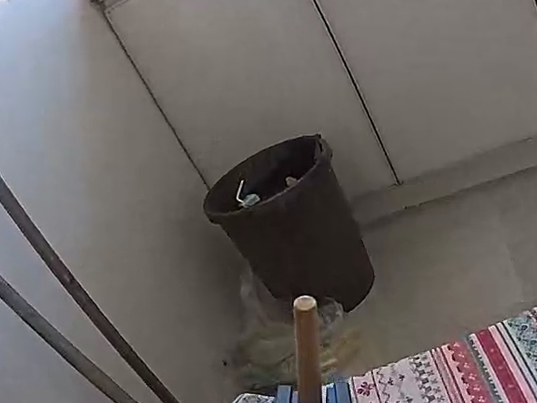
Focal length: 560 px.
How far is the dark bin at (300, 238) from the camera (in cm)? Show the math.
Physical size: about 21.8 cm
Opposite edges: (240, 252), (352, 212)
Size in the image = sqrt((352 - 240)^2 + (252 - 212)^2) = 119 px
Distance from the camera = focal length * physical size / size in the image = 560 * 21.8 / 119 = 102.6 cm
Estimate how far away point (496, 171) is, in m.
1.178
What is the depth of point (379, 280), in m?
1.126
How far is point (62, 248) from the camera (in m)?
0.771
